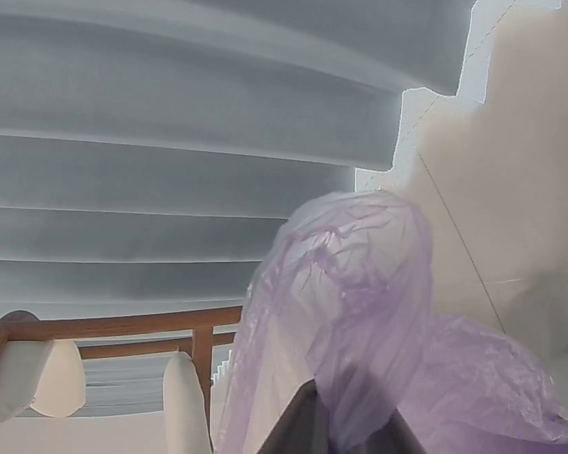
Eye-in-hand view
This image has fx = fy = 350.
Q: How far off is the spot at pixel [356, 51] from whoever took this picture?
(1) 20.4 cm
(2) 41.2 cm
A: (2)
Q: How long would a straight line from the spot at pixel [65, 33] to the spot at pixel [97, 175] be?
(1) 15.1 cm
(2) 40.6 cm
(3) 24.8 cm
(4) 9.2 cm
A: (3)
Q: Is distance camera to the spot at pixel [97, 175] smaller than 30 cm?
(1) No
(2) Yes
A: (1)
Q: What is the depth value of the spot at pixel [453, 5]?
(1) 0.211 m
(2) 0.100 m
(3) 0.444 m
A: (3)
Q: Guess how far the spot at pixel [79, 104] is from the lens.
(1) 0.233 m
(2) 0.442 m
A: (2)
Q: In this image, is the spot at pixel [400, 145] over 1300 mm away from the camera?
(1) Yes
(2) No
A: (2)
